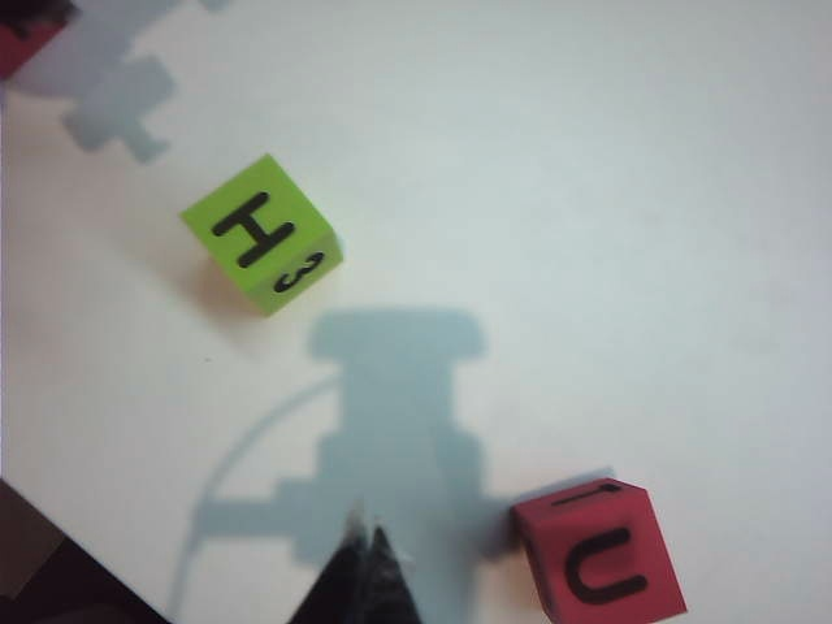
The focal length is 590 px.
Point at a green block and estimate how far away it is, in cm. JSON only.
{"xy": [264, 233], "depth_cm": 27.4}
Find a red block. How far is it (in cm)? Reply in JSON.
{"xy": [599, 559], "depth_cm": 24.2}
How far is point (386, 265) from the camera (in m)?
0.32
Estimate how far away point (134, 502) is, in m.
0.29
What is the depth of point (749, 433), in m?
0.30
